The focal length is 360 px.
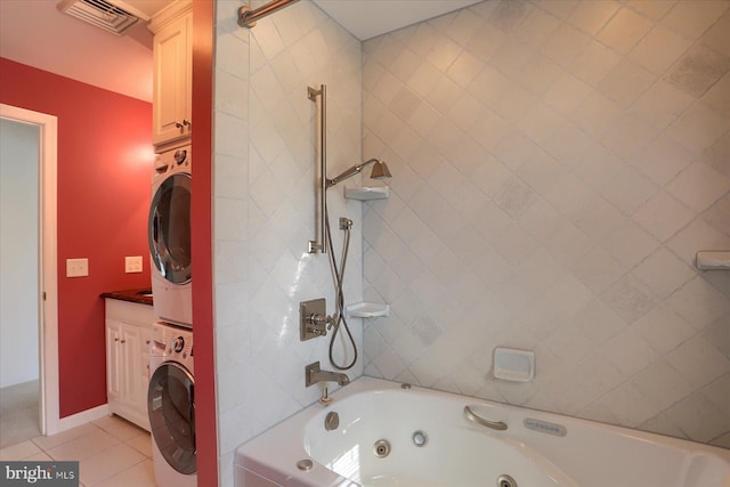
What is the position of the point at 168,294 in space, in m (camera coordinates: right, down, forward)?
(-1.02, 0.27, 1.84)

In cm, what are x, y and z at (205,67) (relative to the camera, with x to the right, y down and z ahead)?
(-59, -65, 132)

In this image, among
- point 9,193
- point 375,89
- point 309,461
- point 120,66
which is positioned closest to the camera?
point 309,461

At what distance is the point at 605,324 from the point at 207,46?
195 centimetres

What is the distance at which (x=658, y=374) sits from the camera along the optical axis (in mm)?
1430

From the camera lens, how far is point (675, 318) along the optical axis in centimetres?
140

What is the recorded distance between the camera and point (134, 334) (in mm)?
2457

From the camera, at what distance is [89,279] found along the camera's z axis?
2.69 metres

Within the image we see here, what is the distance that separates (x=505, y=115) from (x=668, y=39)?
635mm

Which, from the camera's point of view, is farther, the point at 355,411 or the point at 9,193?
the point at 9,193

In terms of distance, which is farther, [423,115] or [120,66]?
[120,66]

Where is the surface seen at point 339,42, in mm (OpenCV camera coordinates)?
(-141, -1105, 1958)

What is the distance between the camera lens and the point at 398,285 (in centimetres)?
202

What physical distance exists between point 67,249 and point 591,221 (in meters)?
3.30

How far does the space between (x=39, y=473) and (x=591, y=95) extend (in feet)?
11.0

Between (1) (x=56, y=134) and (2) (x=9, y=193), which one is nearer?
(1) (x=56, y=134)

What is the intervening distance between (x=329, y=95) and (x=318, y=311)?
1.12 meters

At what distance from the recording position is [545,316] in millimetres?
1632

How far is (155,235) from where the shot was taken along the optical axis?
1.93m

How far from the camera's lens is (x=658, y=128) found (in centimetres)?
142

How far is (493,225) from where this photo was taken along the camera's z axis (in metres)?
1.74

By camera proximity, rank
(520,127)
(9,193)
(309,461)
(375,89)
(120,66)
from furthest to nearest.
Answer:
(9,193) > (120,66) > (375,89) > (520,127) > (309,461)

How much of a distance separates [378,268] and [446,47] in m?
1.24
